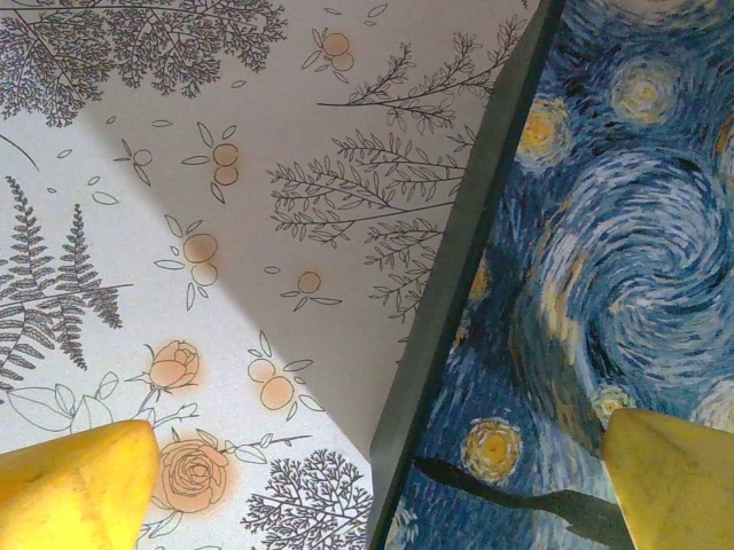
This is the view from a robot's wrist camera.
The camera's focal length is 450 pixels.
Input: From the camera, how far is the point at 228,499 in cm?
Output: Roughly 16.1 centimetres.
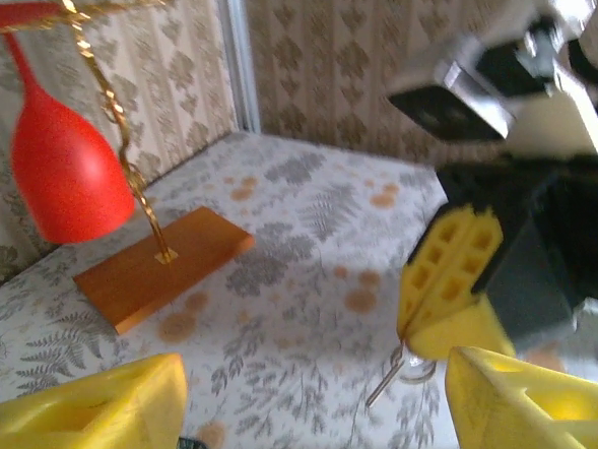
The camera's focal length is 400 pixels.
Input: From the camera, how far is the point at 573,179 in cm?
Output: Roughly 15.2 centimetres.
